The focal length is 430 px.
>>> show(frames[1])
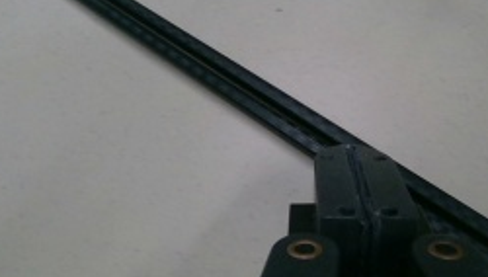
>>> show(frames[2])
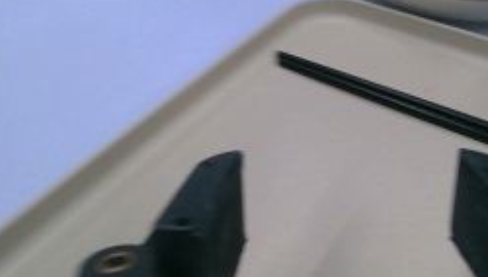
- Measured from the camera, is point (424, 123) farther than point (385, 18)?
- No.
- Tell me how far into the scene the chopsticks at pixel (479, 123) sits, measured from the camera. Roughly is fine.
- 19 cm.
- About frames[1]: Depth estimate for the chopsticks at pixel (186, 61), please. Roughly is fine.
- 13 cm.
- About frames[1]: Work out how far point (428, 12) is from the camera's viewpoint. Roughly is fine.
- 14 cm.
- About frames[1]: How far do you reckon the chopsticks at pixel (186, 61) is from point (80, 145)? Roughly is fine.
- 4 cm.
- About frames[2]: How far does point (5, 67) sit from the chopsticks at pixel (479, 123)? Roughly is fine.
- 27 cm.
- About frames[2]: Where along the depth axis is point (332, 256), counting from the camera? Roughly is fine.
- 16 cm.
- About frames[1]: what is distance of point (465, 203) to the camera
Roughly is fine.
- 10 cm.
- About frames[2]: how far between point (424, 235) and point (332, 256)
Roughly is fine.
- 4 cm.
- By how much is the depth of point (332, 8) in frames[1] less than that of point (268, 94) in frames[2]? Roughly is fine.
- 9 cm.
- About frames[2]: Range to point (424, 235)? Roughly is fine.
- 16 cm.
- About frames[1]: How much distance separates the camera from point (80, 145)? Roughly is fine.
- 12 cm.
